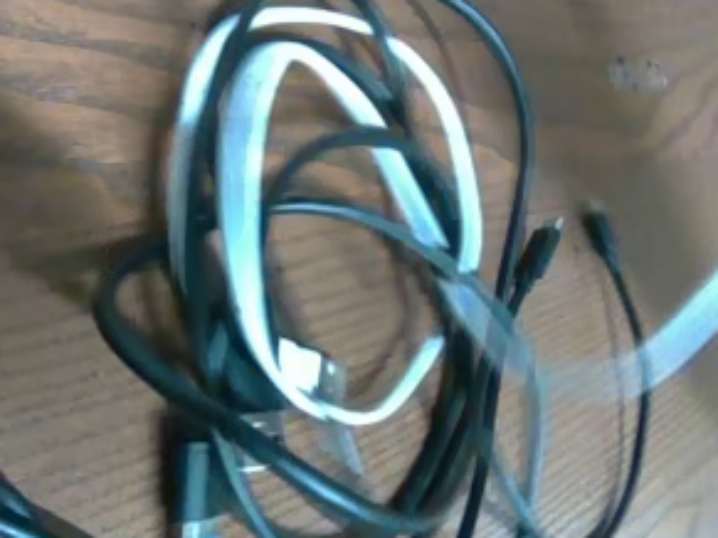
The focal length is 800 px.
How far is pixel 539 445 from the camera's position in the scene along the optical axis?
0.306 m

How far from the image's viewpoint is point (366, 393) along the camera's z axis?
23.1 cm

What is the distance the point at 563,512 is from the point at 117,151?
226mm

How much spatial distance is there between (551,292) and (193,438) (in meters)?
0.192

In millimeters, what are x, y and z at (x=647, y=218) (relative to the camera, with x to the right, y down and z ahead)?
(143, -24, 429)

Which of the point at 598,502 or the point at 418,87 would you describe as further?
the point at 598,502

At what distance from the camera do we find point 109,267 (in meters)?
0.169

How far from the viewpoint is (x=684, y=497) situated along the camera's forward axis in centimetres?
41.5

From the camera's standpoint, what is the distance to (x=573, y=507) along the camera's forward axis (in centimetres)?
32.0

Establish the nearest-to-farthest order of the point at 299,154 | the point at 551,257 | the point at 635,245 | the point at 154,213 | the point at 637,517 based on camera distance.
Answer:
1. the point at 154,213
2. the point at 299,154
3. the point at 551,257
4. the point at 637,517
5. the point at 635,245

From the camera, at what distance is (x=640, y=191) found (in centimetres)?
42.5

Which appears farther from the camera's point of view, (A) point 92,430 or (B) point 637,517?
(B) point 637,517

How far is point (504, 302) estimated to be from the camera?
300 millimetres

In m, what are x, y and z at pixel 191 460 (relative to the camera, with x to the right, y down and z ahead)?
(-0.037, 0.042, 0.171)

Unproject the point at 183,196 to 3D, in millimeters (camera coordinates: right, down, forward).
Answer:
(-41, -17, 185)

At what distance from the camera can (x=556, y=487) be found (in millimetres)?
312

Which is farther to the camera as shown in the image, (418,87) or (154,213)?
(418,87)

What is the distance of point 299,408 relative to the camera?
20.5 cm

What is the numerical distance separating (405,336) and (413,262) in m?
0.025

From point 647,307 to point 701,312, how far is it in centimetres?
8.2

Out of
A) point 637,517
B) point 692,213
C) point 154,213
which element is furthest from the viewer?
point 692,213

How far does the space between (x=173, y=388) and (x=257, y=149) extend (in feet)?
0.215

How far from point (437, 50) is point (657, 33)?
0.238 meters
